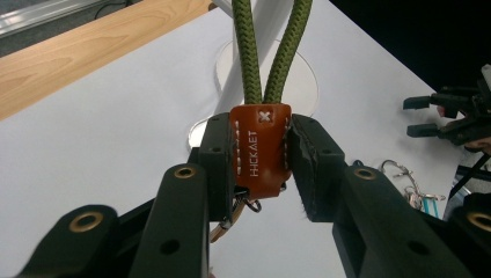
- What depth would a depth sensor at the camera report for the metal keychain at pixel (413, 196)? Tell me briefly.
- 0.384 m, roughly.
